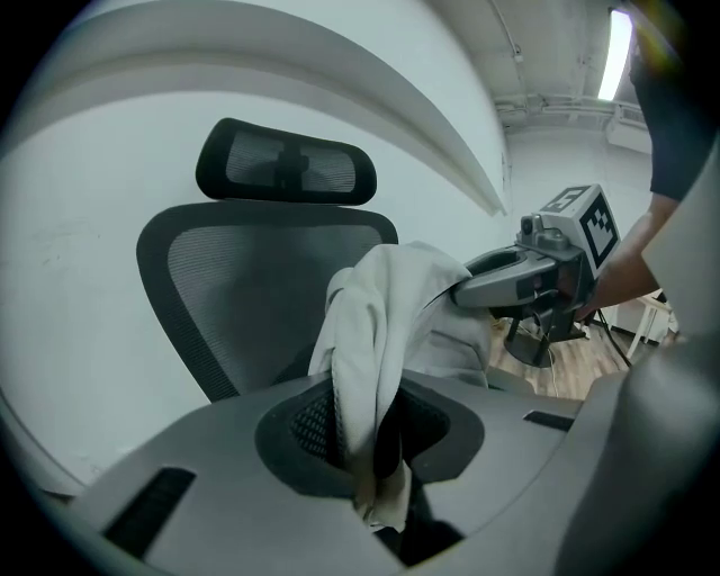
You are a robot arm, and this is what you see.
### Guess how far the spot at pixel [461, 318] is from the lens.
~0.145 meters

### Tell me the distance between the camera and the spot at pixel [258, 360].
~0.269 meters

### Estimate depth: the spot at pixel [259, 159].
~0.235 meters

